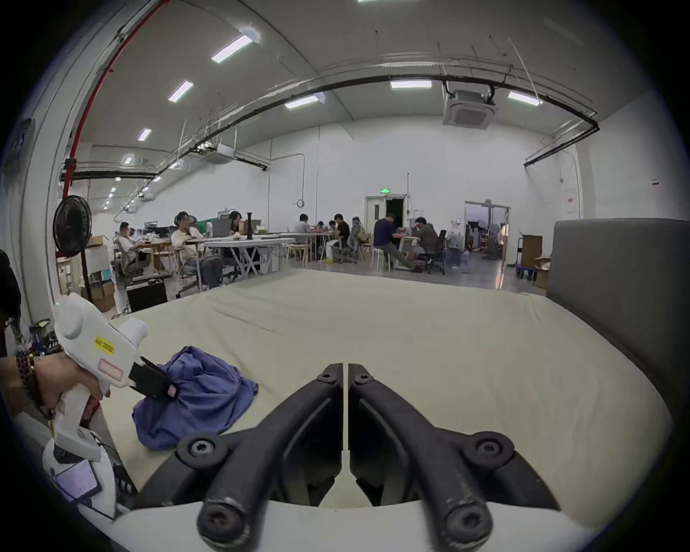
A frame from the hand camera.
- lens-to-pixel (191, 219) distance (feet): 7
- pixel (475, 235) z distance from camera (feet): 19
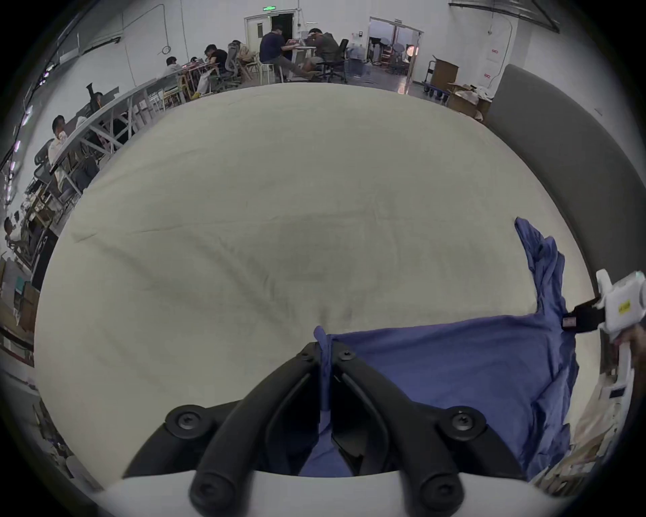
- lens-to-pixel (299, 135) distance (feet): 1
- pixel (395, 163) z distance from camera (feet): 1
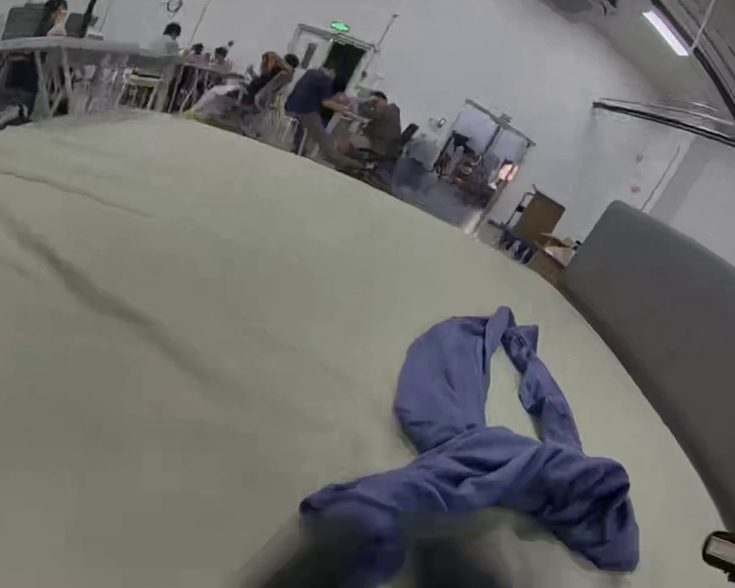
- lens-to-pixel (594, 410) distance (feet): 2
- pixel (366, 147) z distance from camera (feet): 13
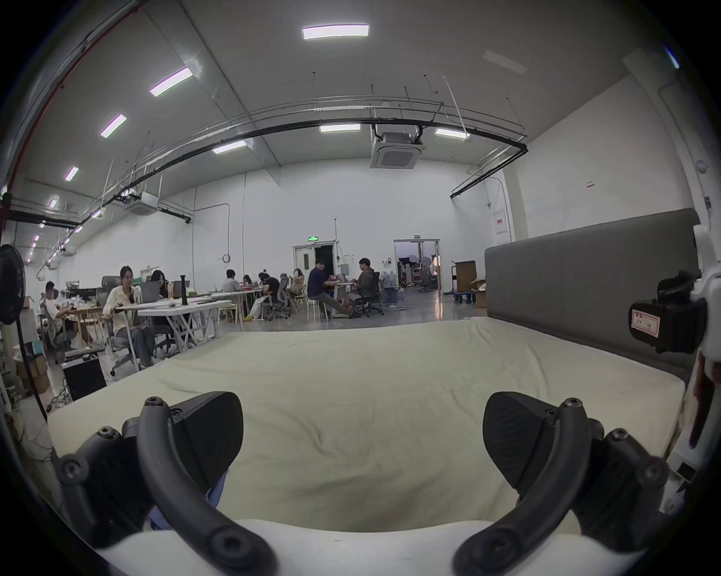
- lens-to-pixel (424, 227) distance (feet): 24
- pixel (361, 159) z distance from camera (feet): 23
